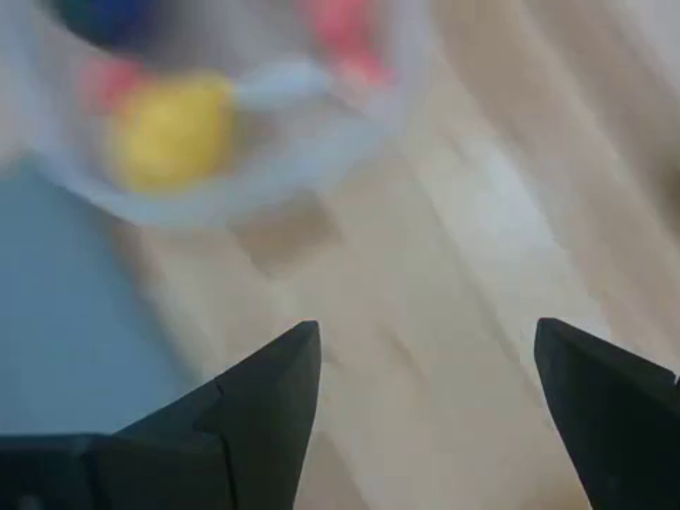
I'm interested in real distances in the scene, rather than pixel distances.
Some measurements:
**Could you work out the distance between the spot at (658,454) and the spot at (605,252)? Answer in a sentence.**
The segment joining the spot at (658,454) and the spot at (605,252) has a length of 0.160 m.

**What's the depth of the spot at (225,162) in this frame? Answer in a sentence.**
The range from the camera to the spot at (225,162) is 0.234 m.

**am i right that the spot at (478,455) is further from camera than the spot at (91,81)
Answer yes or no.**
no

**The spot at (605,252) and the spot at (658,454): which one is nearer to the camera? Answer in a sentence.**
Comparing the spot at (605,252) and the spot at (658,454), the smaller distance from the camera belongs to the spot at (658,454).

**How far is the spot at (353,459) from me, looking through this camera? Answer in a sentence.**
The z-distance from the camera to the spot at (353,459) is 0.212 m.

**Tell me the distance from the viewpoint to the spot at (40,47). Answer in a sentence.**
In this image, the depth of the spot at (40,47) is roughly 0.255 m.

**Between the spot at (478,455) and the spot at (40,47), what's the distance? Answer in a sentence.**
The Euclidean distance from the spot at (478,455) to the spot at (40,47) measures 0.299 m.

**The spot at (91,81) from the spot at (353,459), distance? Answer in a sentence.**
The 3D distance between the spot at (91,81) and the spot at (353,459) comes to 0.229 m.

